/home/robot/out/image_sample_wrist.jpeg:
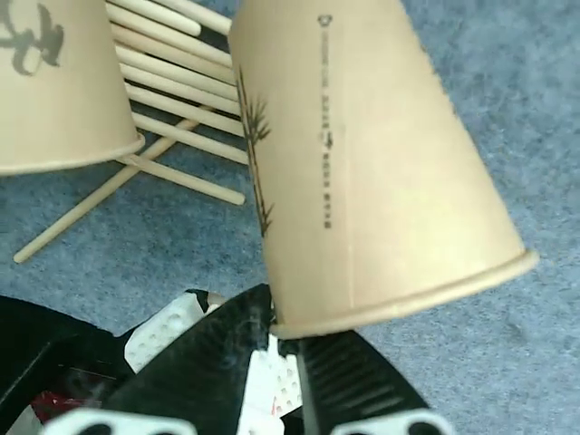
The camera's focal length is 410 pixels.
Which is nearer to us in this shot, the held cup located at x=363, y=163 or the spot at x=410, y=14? The held cup located at x=363, y=163
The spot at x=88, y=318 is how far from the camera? Roughly 244 mm
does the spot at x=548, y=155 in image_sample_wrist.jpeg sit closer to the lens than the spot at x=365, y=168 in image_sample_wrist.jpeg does Nope
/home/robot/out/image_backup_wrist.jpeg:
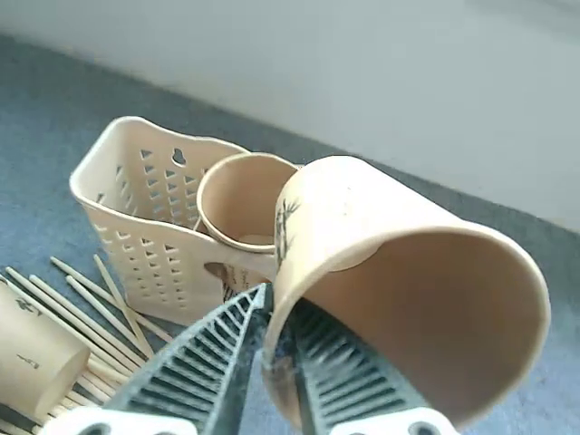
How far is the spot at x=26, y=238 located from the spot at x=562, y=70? Roughly 518 mm
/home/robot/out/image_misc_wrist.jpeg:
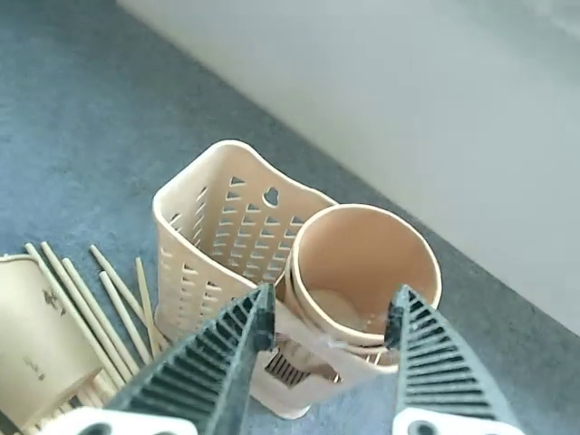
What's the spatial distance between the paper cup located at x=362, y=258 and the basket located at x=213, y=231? Roughly 125 mm
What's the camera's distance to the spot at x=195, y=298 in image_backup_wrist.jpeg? Roughly 319 mm
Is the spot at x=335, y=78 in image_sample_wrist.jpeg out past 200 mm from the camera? Nope
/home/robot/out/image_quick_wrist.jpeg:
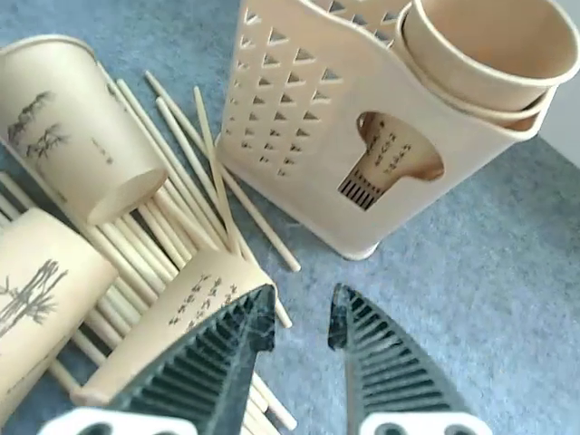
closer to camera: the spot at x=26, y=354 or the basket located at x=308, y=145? The spot at x=26, y=354
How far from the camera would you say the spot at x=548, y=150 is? Roughly 423 mm
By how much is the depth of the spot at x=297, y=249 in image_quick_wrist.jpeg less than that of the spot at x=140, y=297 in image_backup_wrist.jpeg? 55 mm
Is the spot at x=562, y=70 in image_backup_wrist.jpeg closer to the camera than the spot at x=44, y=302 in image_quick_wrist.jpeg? Nope
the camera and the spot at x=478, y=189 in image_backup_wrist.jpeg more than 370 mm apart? Yep
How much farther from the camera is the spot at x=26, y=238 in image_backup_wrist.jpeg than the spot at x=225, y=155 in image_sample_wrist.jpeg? 209 mm
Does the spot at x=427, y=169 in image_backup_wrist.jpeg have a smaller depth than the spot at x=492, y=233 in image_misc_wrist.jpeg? Nope
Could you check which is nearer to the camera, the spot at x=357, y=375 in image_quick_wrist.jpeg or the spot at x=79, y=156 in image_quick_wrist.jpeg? The spot at x=357, y=375 in image_quick_wrist.jpeg
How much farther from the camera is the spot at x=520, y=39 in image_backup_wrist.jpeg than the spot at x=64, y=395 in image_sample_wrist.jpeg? 102 mm
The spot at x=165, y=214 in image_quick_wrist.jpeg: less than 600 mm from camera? Yep
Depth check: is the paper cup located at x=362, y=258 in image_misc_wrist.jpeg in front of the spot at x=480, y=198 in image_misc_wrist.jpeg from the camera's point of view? Yep
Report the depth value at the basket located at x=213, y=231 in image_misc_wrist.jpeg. Roughly 309 mm
